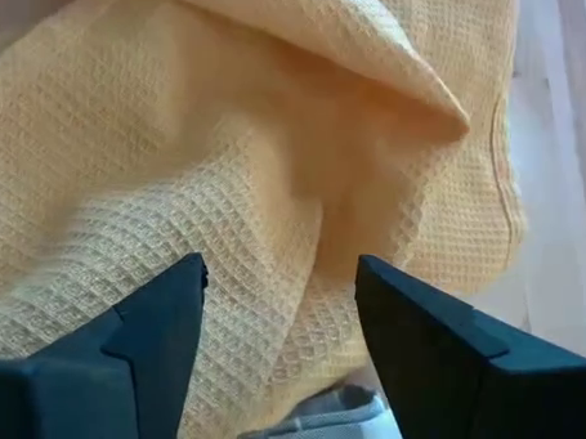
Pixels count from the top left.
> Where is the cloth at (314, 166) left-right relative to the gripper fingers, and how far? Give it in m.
0.012 meters to the right, approximately.
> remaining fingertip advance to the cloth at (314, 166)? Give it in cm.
5.7 centimeters.
